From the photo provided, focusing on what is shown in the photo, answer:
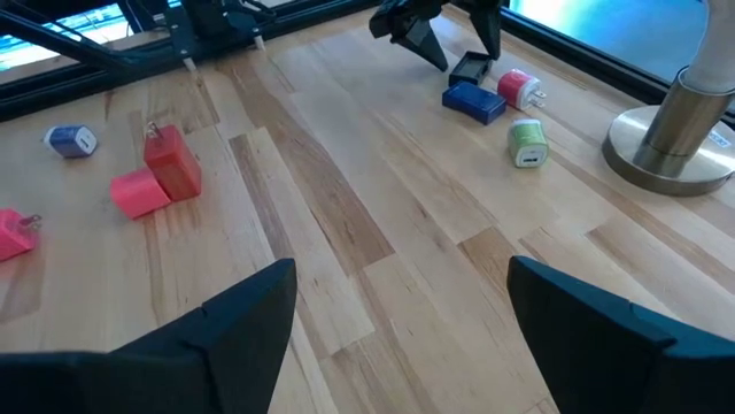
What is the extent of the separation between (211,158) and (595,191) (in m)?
0.377

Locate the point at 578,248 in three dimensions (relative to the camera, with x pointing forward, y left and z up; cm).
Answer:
(28.4, -15.5, -3.3)

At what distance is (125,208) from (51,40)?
0.301 m

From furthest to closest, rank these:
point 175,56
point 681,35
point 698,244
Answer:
point 175,56, point 681,35, point 698,244

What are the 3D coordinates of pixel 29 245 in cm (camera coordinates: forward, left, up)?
(33.0, 31.2, -3.6)

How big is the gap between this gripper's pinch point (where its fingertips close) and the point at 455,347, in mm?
160

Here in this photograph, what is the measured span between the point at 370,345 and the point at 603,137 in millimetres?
301

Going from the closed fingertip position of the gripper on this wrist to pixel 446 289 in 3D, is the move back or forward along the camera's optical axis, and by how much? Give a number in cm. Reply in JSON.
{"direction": "forward", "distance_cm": 16.3}

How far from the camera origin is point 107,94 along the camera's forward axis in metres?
0.516

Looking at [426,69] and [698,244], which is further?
[426,69]

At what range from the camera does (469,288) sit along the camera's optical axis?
0.271m

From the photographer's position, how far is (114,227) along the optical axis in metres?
0.346

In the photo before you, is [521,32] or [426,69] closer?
[426,69]

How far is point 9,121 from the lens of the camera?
19.42 inches

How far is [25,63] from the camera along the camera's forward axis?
0.583 metres

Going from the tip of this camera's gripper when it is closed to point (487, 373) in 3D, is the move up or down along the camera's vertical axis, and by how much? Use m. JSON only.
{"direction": "down", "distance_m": 0.086}

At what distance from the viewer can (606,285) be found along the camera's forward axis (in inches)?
10.29

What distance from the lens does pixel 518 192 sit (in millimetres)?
327

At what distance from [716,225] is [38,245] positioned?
1.897ft

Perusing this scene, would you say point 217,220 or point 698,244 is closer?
point 698,244

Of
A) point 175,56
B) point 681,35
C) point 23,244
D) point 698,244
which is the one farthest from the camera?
point 175,56

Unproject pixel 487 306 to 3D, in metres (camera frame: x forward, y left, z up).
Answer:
(0.260, -0.078, -0.071)

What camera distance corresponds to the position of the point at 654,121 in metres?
0.315

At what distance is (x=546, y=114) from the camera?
0.396 m

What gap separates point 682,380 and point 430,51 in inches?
18.00

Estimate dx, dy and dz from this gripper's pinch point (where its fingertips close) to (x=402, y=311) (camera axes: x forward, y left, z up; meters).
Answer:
(0.155, -0.008, -0.056)

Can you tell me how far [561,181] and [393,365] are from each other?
0.716 feet
